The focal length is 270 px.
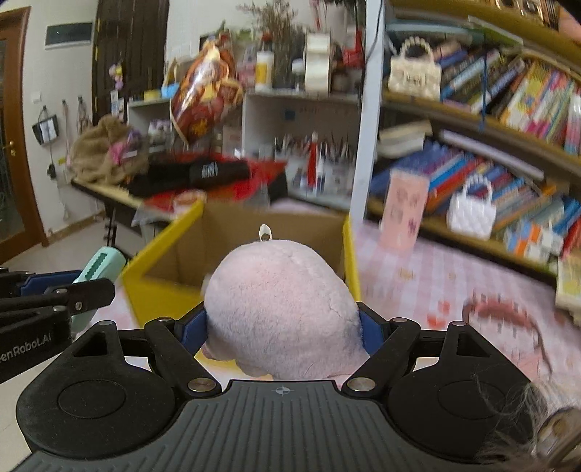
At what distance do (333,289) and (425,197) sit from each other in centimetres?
48.2

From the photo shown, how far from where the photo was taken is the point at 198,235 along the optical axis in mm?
433

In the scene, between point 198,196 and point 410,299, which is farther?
point 198,196

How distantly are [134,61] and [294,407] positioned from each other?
2.054 m

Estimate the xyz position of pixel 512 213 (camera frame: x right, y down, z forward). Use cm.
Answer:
(60.8, -7.2, 51.6)

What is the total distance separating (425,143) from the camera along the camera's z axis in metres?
0.605

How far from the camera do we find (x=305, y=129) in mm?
976

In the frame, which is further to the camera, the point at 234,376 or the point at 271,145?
the point at 271,145

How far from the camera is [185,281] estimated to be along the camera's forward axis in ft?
1.327

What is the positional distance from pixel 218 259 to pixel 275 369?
1.269 feet

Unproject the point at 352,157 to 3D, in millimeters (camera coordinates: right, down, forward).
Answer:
(235, -273, 835)

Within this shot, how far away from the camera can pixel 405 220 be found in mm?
517

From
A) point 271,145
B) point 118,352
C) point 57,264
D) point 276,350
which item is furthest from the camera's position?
point 57,264

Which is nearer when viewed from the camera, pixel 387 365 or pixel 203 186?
pixel 387 365

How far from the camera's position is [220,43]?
2.399 ft

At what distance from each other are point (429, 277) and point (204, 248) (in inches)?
16.98

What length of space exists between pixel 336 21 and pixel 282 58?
252 mm

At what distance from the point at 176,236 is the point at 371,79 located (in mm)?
539

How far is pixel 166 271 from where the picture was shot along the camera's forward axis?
340mm

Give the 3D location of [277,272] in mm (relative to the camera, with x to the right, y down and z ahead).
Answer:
(-1, 14, 119)

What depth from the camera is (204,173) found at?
2.272 ft

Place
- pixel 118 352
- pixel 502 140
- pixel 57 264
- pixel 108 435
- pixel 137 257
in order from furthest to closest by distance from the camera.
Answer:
pixel 57 264
pixel 502 140
pixel 137 257
pixel 118 352
pixel 108 435

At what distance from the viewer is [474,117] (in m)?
0.447
